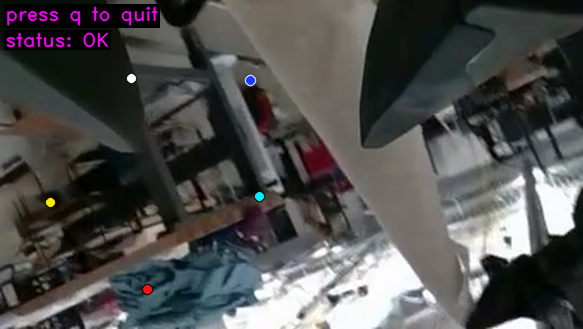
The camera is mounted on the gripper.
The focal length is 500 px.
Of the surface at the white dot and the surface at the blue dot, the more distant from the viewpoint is the surface at the blue dot.
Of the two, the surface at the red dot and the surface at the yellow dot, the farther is the surface at the yellow dot.
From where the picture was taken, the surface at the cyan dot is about 2.09 meters away.
